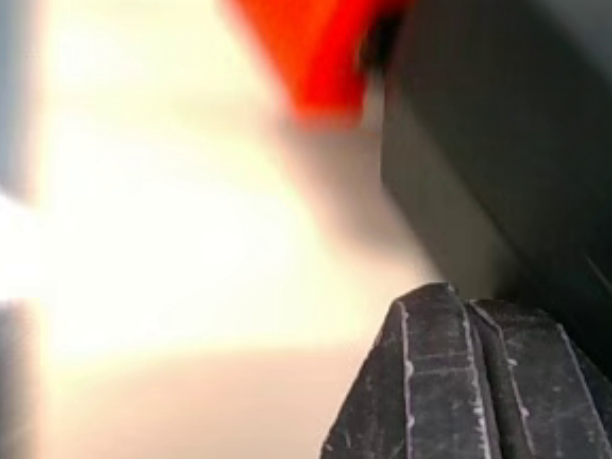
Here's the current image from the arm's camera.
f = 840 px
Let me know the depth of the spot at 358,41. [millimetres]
105mm

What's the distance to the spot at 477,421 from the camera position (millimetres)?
68mm

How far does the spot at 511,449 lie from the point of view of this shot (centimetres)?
6.7cm

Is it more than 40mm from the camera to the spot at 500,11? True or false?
true

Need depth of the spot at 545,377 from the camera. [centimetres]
7.6cm

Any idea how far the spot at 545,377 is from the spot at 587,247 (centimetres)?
1.8cm

